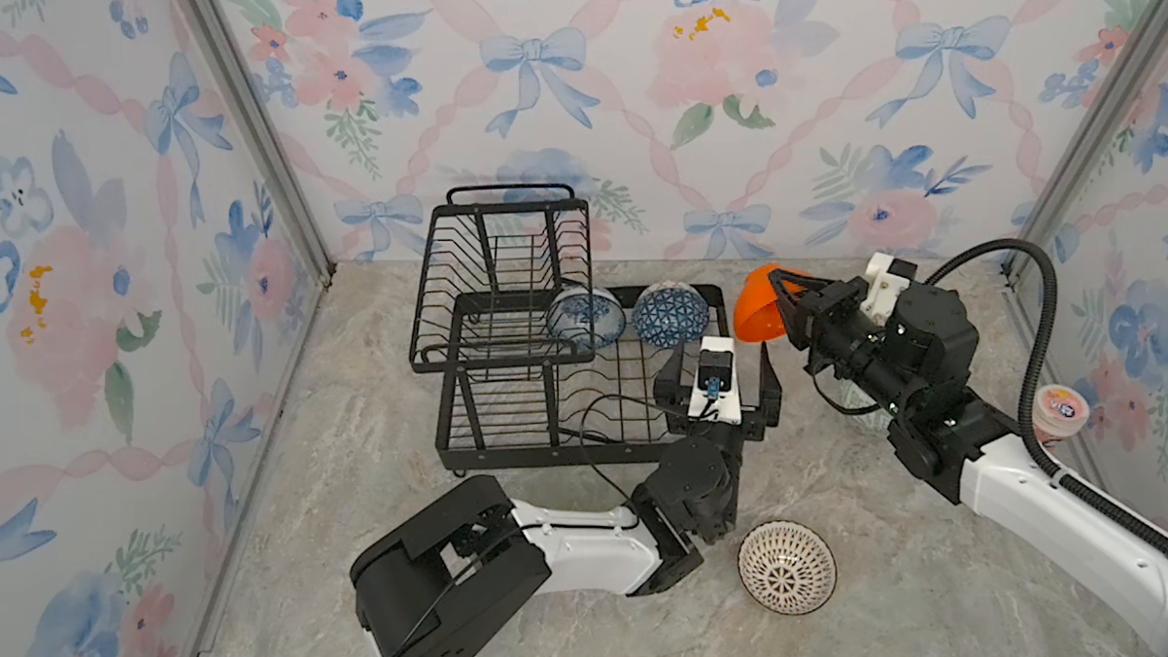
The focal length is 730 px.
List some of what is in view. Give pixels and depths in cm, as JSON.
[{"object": "blue floral bowl", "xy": [584, 319], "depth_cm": 111.5}]
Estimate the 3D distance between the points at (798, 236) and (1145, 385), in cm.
52.9
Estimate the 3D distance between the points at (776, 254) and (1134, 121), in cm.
52.8
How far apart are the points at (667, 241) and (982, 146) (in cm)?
50.1
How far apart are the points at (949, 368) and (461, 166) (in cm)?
79.4
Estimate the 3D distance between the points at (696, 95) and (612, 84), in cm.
11.9
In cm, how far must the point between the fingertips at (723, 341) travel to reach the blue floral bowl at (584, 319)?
36.8
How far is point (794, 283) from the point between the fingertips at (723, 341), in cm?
9.8
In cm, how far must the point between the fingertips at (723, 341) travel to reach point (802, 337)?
10.2
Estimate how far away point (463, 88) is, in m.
1.01
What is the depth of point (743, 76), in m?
1.00
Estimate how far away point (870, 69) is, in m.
0.99
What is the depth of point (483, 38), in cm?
95.6
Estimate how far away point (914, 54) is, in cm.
97.5
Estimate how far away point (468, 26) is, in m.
0.94
